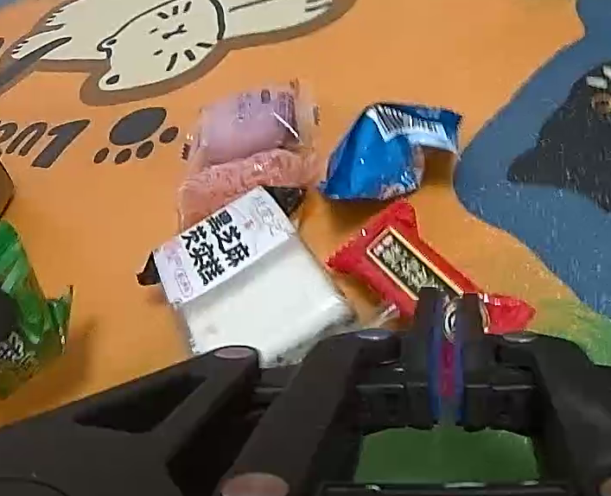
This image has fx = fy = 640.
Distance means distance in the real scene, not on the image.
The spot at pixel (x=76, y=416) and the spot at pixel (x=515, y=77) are 24.5 centimetres apart.
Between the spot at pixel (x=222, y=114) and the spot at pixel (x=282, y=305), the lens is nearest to the spot at pixel (x=282, y=305).
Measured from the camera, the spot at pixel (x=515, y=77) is 26.8 centimetres away.
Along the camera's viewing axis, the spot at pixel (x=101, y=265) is 28.2 centimetres out.
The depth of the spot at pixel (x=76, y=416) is 7.9 centimetres.
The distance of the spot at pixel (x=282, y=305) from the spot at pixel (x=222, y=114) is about 11.1 centimetres.
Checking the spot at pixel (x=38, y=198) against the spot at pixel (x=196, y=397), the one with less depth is the spot at pixel (x=196, y=397).
